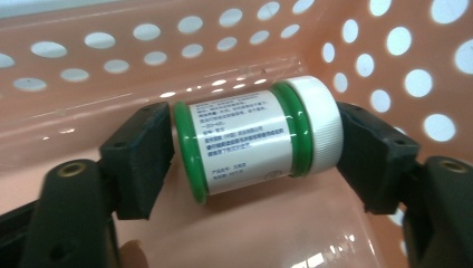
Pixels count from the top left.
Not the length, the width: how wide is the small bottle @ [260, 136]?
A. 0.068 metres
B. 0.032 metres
B.
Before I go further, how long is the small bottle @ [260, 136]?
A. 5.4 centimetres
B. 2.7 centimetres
A.
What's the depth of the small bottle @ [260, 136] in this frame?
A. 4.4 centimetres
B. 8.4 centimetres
B.
